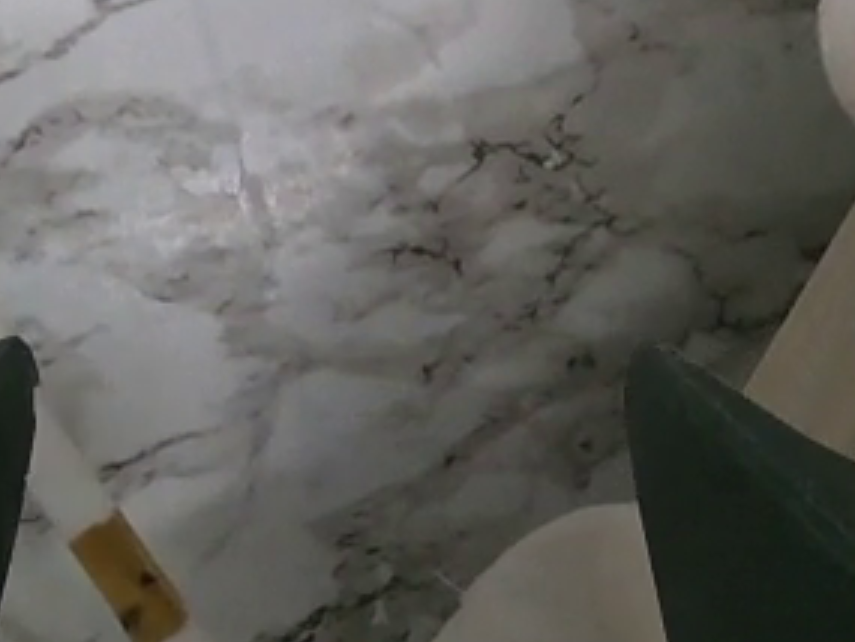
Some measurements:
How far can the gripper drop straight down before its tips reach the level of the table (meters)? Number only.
0.111
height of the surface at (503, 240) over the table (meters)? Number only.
0.000
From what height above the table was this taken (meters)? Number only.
0.248
